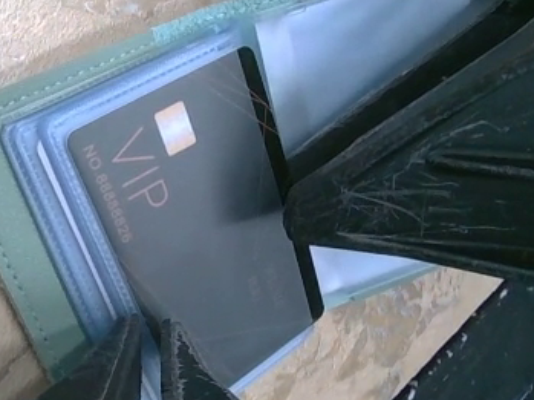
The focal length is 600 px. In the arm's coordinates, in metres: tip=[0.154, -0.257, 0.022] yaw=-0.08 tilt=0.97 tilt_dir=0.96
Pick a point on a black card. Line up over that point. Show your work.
Black card: at (176, 172)
Spot straight below the gripper: (122, 325)
Error right in the picture ≈ 0.006 m
Error up in the picture ≈ 0.041 m
Picture right, in the arm's axes = (cos(yaw), sin(yaw)) = (cos(-0.08), sin(-0.08)) = (0.997, -0.080)
Picture up, in the arm's axes = (-sin(yaw), cos(yaw)) = (0.080, 0.997)
Move = error right × picture right + error up × picture up = 0.006 × (0.997, -0.080) + 0.041 × (0.080, 0.997) = (0.009, 0.040) m
Target = tip + move = (0.154, -0.257) + (0.009, 0.040) = (0.163, -0.217) m
Distance to move = √(0.009² + 0.040²) = 0.041 m
Lined up before moving (within 0.02 m)? 0.041 ≥ 0.02, so no
